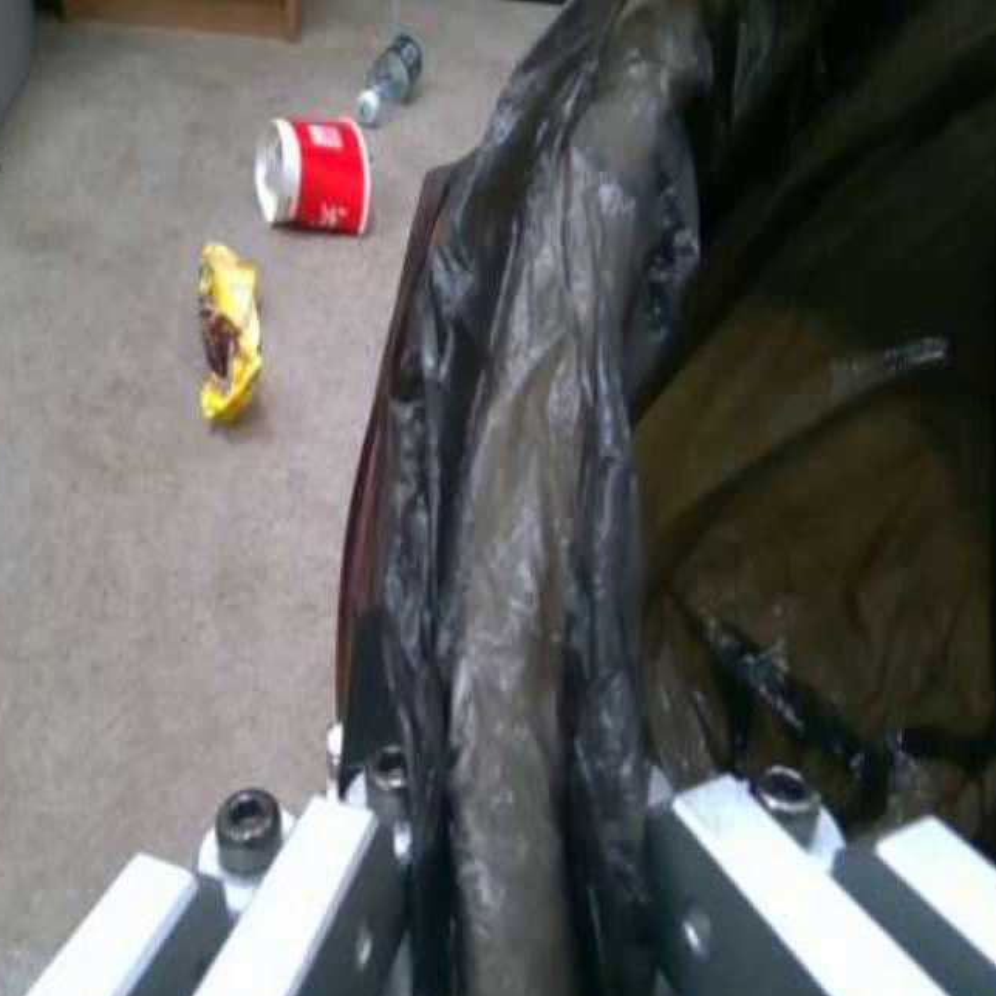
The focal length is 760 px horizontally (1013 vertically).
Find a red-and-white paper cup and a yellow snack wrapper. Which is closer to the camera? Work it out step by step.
Red-and-white paper cup: at (310, 158), depth: about 85.3 cm
Yellow snack wrapper: at (228, 279), depth: about 75.2 cm
Depths: 75.2 < 85.3
Answer: yellow snack wrapper
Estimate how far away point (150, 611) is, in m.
0.544
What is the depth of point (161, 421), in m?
0.668
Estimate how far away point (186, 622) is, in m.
0.542
